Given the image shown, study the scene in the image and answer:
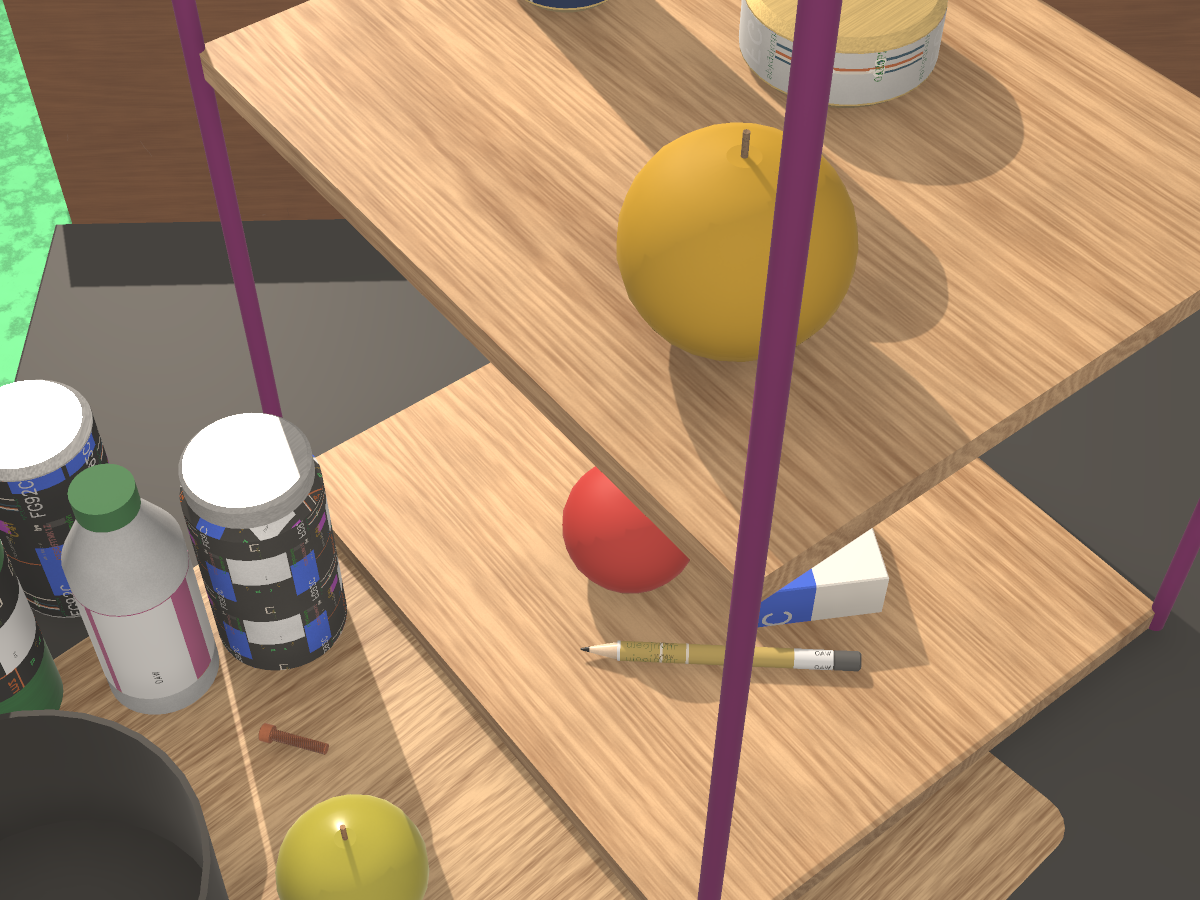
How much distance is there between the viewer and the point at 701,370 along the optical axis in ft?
1.954

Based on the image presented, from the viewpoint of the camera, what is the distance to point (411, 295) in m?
1.049

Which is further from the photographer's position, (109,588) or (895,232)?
(109,588)

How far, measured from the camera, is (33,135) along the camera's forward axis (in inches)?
98.52

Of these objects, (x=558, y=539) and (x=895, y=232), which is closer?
(x=895, y=232)

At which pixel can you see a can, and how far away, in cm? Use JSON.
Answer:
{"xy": [40, 481], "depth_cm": 80.2}

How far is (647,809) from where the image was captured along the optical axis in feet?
2.626

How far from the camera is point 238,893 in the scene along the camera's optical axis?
78.6cm

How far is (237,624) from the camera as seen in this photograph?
0.833 meters

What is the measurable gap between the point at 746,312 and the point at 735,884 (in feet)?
1.099

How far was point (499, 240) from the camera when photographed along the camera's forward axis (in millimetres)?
639

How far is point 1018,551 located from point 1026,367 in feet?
1.066

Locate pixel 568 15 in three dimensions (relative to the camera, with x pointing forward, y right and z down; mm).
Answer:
(735, -14, -191)

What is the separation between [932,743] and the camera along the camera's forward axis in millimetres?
825

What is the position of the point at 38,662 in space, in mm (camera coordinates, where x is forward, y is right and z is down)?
(818, -275, 104)

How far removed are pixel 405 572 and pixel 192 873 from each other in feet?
0.628

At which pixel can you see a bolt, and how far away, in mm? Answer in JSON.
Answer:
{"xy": [290, 739], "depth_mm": 832}

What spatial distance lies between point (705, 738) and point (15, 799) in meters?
0.330
